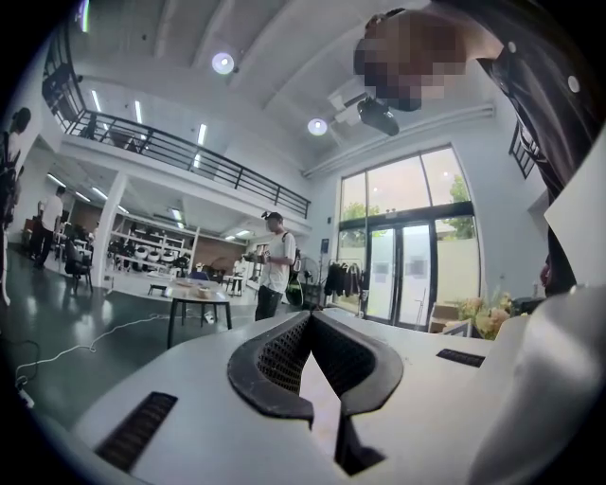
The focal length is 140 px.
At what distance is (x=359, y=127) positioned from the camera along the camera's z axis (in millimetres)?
3667

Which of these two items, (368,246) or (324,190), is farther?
(324,190)

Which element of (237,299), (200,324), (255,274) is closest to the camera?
(200,324)

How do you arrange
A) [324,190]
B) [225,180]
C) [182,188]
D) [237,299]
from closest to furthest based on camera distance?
1. [182,188]
2. [225,180]
3. [237,299]
4. [324,190]

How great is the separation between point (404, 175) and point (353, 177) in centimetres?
166.3

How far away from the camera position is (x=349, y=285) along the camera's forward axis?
3071 millimetres

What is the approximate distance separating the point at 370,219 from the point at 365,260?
3.642ft

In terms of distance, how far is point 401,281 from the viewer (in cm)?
272.8

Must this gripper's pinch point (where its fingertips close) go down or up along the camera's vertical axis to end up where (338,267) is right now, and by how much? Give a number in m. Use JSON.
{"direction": "down", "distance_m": 0.595}

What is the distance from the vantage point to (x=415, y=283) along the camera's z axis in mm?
2527

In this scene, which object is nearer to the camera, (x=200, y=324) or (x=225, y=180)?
(x=200, y=324)

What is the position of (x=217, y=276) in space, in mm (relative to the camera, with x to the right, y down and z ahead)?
(-1987, 774, 2862)

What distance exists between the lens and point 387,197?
3372 millimetres

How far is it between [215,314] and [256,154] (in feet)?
14.329

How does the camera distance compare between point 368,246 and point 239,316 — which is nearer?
point 239,316

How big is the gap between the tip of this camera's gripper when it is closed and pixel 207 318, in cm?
278.1

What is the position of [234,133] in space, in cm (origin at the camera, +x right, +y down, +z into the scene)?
(-209.6, -318.4, 333.4)

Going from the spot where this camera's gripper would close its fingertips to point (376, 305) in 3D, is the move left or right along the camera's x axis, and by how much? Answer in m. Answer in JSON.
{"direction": "right", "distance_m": 1.642}

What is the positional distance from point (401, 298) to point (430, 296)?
1.963 ft

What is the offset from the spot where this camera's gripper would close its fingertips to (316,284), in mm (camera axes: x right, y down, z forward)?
(292, 1152, 3785)

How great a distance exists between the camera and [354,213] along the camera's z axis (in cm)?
407.3

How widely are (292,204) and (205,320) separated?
3890 mm

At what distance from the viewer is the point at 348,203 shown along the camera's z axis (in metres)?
4.298

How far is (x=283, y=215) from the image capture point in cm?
406.7

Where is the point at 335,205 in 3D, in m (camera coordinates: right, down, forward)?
(0.918, -1.135, 4.303)

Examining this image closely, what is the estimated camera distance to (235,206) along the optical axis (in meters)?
3.168

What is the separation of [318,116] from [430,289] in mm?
5551
